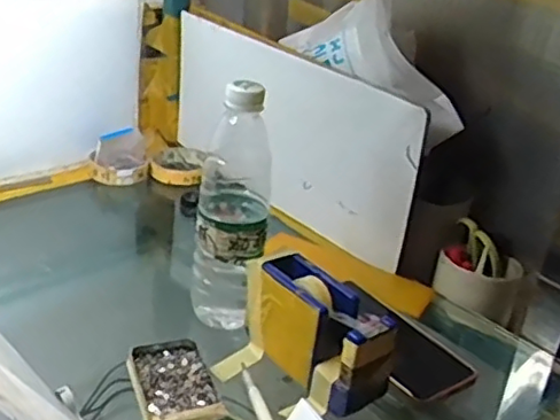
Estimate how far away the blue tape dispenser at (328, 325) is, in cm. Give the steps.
Endpoints: (322, 269), (322, 414)
Real size ≈ 11.9 cm
Apparent size = 414 - 269 = 145 px
Focal length ≈ 690 px
Distance = focal length · real size / apparent size = 690 · 11.9 / 145 = 56.6 cm
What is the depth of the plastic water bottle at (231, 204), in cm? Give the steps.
Endpoints: (248, 80), (218, 328)
Real size ≈ 22.2 cm
Apparent size = √((248 - 218)² + (328 - 80)²) = 250 px
Distance = focal length · real size / apparent size = 690 · 22.2 / 250 = 61.3 cm
